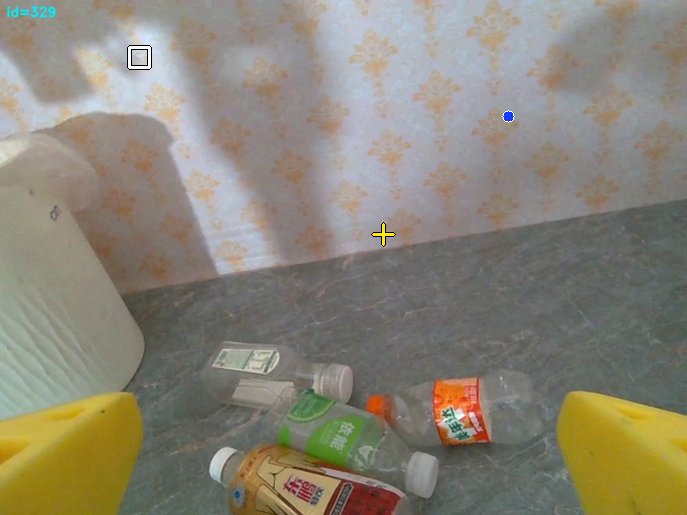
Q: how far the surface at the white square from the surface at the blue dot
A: 48.2 cm
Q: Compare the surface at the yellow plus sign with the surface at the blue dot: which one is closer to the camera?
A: the surface at the blue dot
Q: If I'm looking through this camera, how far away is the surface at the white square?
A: 52.9 cm
